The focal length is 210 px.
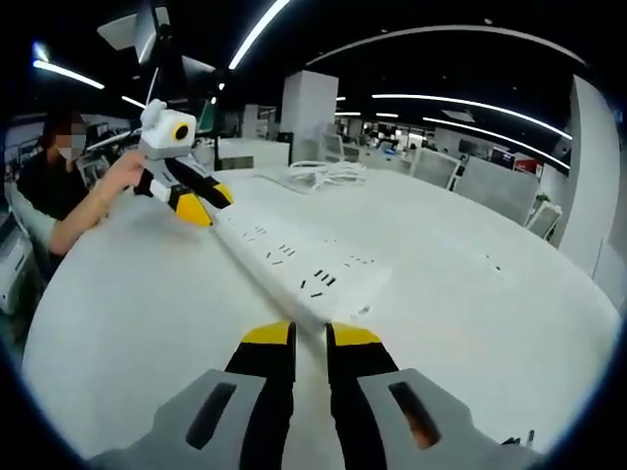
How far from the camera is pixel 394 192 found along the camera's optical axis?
0.539m

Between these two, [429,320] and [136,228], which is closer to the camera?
[429,320]

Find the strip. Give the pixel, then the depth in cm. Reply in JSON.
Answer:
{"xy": [294, 269], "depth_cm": 16.2}

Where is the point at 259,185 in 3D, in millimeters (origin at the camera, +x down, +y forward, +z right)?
(-114, 468, -125)

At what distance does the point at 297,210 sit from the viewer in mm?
345

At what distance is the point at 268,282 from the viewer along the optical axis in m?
0.165

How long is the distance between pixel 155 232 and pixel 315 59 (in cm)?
475.5

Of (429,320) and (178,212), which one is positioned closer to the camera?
(429,320)

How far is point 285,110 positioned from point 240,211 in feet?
16.781

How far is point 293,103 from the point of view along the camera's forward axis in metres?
4.087

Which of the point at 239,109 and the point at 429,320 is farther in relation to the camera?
the point at 239,109

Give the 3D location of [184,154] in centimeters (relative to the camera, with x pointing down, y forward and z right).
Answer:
(-12.4, 26.1, -19.8)

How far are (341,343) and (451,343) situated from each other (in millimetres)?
109

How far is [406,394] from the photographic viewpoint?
0.048 meters

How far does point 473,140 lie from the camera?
3.213 m

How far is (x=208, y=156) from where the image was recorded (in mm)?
1723

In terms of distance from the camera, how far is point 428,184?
0.802 meters

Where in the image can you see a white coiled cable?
[318, 174]

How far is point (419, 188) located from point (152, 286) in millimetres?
789
